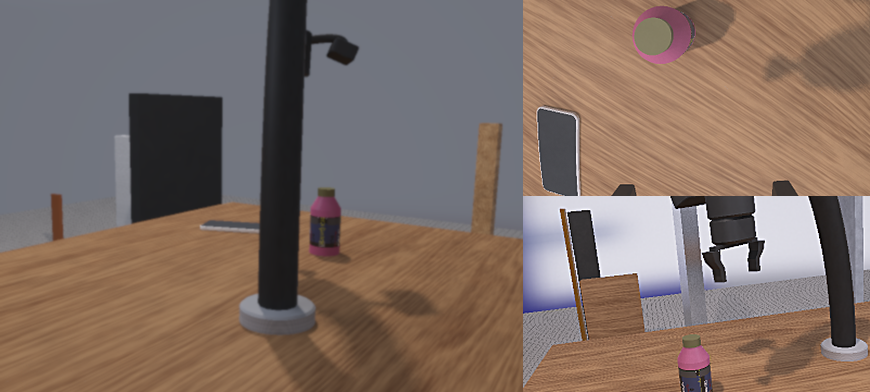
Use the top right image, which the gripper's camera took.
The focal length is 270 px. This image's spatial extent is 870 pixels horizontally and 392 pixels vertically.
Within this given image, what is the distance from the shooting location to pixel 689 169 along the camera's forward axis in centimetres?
36.4

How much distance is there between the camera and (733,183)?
0.366 meters

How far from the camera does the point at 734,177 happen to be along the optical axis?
1.192 ft

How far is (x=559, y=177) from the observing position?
1.219 feet

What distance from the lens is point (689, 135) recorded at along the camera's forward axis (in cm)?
35.0

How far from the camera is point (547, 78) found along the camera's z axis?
0.340 meters

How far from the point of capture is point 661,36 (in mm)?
208

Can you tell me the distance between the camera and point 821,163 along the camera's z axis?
35.1cm
